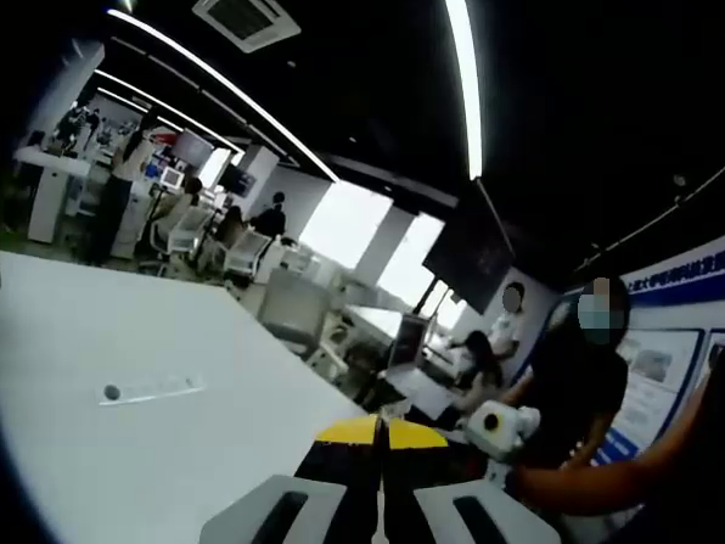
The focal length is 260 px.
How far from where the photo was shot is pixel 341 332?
2.41 m

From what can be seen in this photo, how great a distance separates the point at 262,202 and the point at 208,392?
253.67 inches

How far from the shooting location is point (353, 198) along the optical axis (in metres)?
5.57

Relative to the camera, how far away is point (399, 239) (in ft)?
16.90

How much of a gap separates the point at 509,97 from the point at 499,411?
228.7 centimetres

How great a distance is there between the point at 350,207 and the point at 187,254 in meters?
3.50

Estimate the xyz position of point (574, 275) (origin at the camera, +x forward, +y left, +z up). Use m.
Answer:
(3.169, -3.446, 0.032)

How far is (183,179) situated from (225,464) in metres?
3.31

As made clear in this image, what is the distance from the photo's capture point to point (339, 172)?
5.49 m

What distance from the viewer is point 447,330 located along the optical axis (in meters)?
4.26

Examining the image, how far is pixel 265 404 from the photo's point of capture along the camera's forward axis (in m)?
0.57

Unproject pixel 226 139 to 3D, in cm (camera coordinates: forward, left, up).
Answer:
(589.3, 389.1, 382.8)

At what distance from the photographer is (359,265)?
5260mm

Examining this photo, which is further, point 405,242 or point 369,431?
point 405,242

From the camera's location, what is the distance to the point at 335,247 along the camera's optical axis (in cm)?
546.2

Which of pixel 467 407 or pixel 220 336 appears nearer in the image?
pixel 220 336

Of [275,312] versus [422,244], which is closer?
[275,312]

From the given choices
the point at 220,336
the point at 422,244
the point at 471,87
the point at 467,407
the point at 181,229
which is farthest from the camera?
the point at 422,244

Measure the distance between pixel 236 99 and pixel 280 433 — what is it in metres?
5.15

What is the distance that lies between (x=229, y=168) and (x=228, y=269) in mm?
1378

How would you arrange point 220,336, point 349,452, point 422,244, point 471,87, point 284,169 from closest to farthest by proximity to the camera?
point 349,452, point 220,336, point 471,87, point 422,244, point 284,169

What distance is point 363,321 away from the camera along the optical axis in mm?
2238

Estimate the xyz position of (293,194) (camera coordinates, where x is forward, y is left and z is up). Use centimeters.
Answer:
(596.5, 168.9, 191.3)
